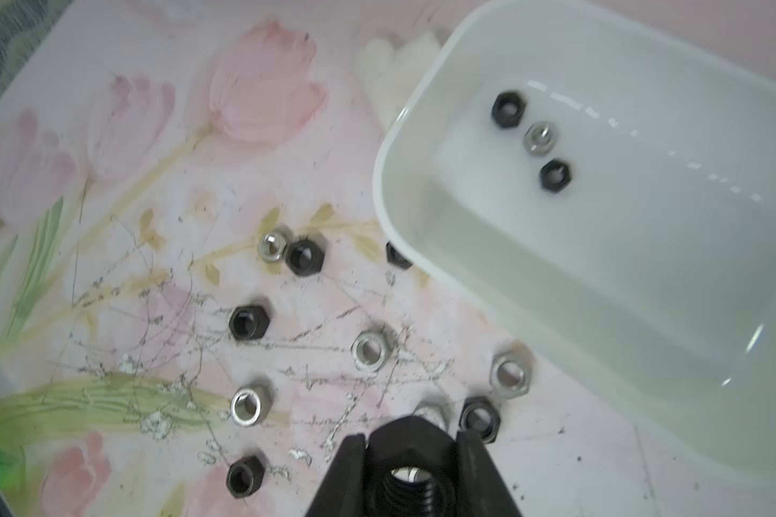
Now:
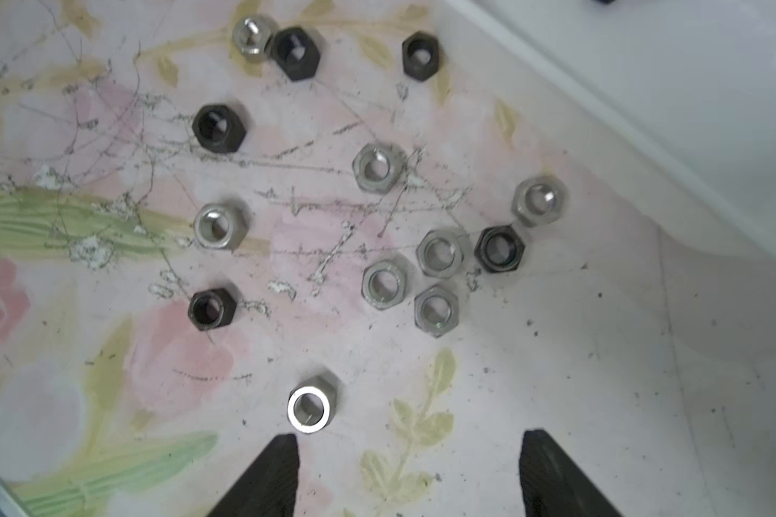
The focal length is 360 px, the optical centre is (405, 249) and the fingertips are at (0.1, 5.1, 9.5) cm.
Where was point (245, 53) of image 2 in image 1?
[267, 260]
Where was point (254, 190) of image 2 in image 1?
[276, 368]
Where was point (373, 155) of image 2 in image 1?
[366, 343]
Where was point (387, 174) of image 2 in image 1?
[378, 357]
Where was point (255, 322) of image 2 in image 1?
[279, 485]
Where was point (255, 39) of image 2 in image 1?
[275, 246]
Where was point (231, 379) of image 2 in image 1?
out of view
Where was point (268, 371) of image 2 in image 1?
out of view
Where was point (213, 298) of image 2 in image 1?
[245, 470]
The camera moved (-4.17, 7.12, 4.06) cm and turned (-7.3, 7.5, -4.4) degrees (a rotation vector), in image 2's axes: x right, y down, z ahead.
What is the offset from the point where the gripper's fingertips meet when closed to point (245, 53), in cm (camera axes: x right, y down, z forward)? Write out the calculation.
Same point in image 1: (267, 260)
Lens distortion: small, but non-square pixels can throw off triangulation
Depth ≈ 20.7 cm
Right of the camera ≈ -9.2 cm
Down from the camera ≈ -10.6 cm
From the fingertips = (right, down, depth) - fingertips = (-9.2, -10.6, 20.7) - (0.1, 5.1, 9.5) = (-9.3, -15.7, 11.2) cm
Between the fingers? no
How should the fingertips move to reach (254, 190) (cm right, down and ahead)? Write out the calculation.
Same point in image 1: (276, 368)
Lens distortion: small, but non-square pixels can throw off triangulation
Depth ≈ 21.0 cm
Right of the camera ≈ -8.9 cm
Down from the camera ≈ -3.3 cm
From the fingertips = (right, down, depth) - fingertips = (-8.9, -3.3, 21.0) - (0.1, 5.1, 9.5) = (-9.0, -8.4, 11.5) cm
Between the fingers? no
